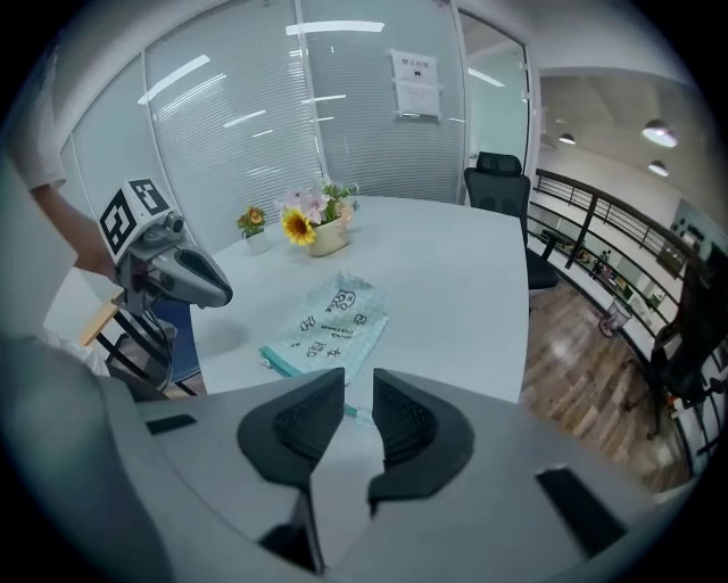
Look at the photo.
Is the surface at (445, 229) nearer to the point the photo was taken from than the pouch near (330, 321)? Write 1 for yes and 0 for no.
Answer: 0
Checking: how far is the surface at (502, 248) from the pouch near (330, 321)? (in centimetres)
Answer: Looks like 48 cm.
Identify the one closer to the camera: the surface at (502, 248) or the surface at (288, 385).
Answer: The surface at (288, 385) is closer to the camera.
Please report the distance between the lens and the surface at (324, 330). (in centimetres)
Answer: The depth is 24 cm.
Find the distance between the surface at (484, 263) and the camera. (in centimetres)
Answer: About 35 cm from the camera.
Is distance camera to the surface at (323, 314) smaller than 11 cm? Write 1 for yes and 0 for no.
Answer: 0
